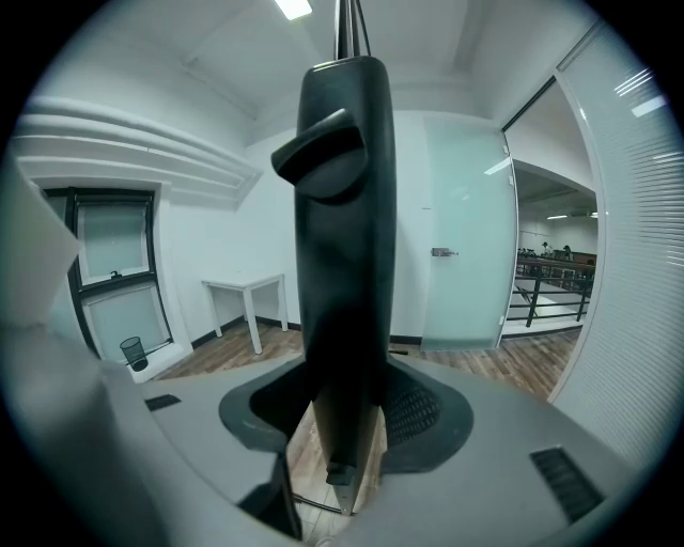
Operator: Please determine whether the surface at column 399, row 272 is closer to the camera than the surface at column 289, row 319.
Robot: yes
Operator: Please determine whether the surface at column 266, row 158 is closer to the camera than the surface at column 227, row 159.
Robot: no
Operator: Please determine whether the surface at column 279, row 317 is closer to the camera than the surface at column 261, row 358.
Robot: no
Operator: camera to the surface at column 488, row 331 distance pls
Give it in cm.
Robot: roughly 134 cm
